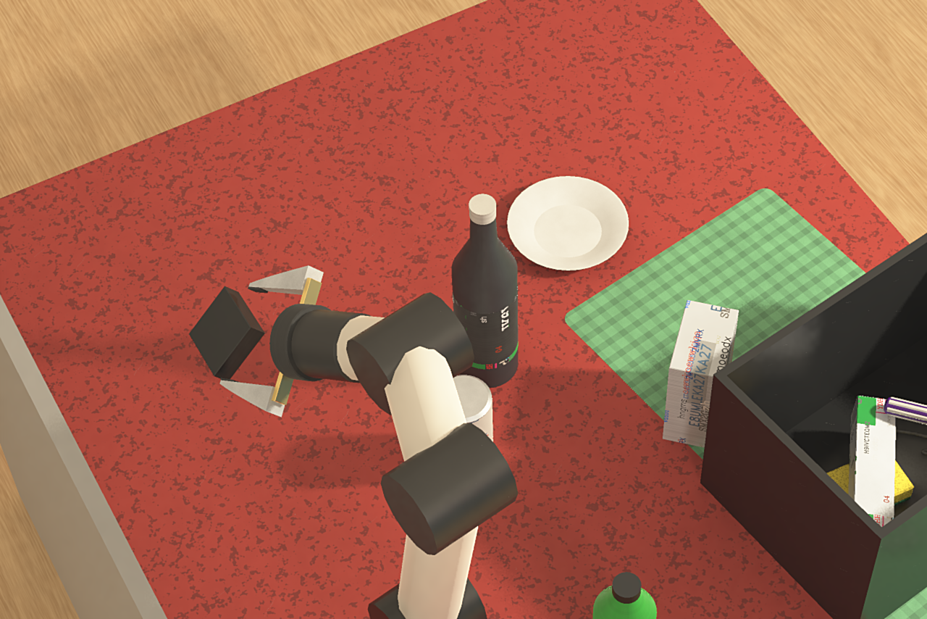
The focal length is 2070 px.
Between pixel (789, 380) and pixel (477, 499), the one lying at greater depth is pixel (789, 380).
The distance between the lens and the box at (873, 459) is 2.34m.
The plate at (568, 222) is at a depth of 2.65m.
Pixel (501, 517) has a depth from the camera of 2.39m.
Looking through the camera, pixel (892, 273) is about 2.34m away.
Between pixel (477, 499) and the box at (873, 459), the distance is 0.69m.
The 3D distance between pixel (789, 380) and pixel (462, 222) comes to 0.52m.
